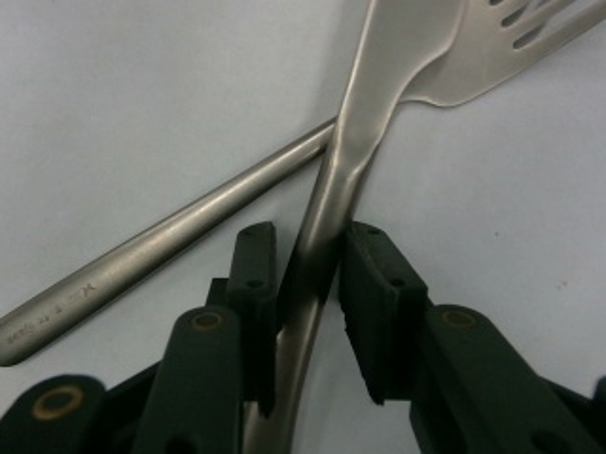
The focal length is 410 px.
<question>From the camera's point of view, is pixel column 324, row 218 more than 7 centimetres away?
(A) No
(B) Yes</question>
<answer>B</answer>
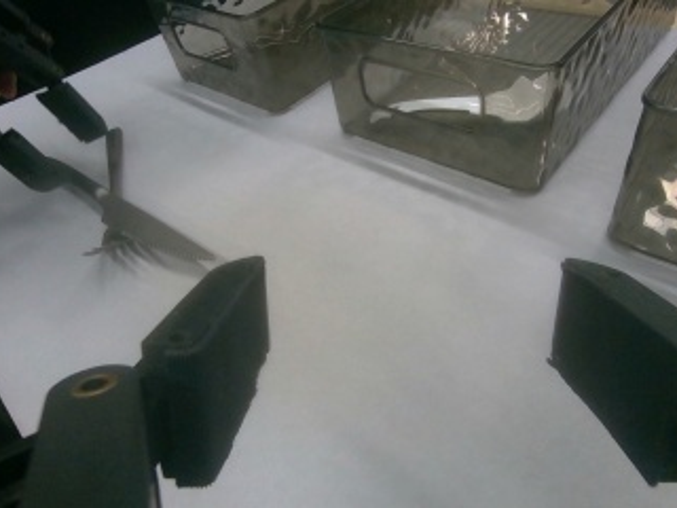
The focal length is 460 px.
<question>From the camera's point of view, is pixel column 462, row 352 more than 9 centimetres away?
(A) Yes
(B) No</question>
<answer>A</answer>
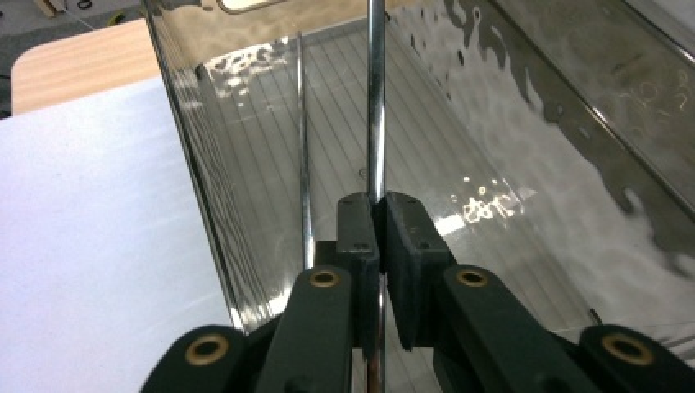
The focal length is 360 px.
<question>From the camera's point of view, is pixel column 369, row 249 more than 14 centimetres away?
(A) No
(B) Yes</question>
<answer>A</answer>
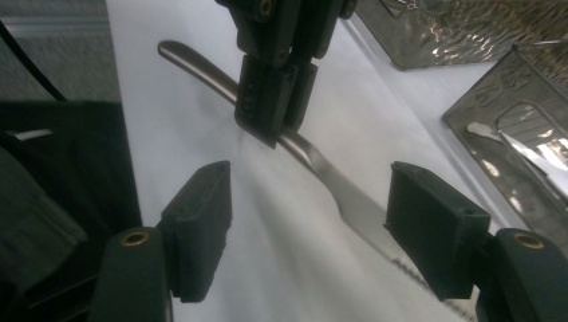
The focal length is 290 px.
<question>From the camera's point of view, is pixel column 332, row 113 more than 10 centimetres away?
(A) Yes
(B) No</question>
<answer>A</answer>
